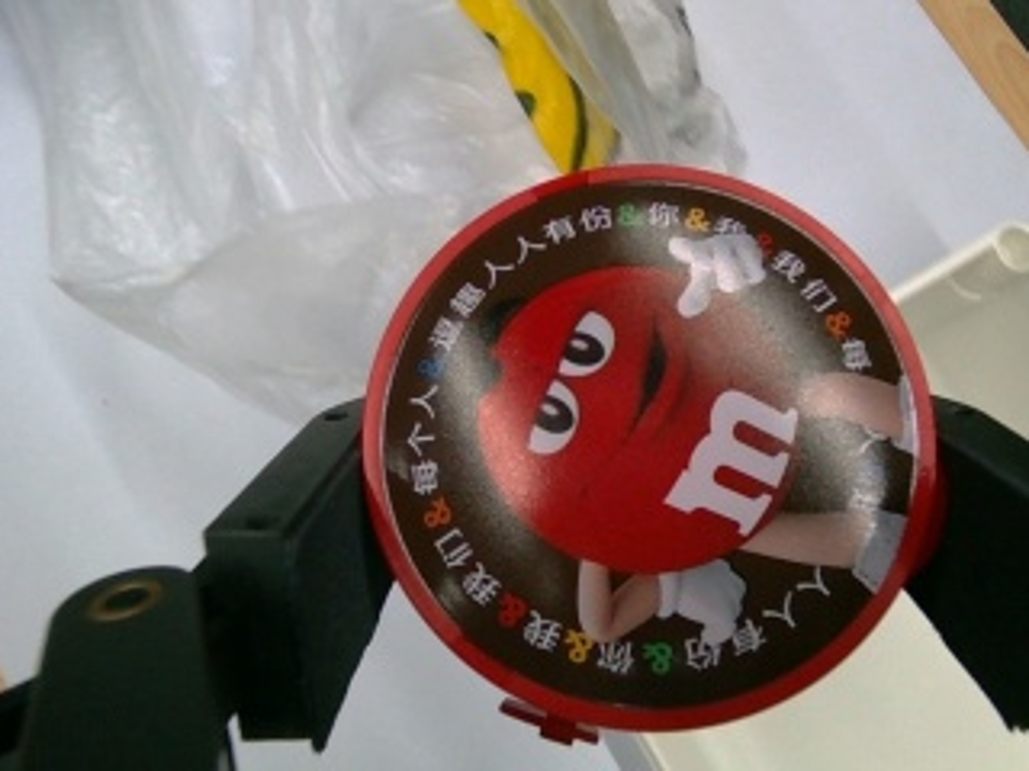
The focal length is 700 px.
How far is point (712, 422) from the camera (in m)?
0.08
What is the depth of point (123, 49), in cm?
30.4
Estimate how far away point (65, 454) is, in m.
0.27
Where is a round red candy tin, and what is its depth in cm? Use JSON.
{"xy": [651, 448], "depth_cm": 7.8}
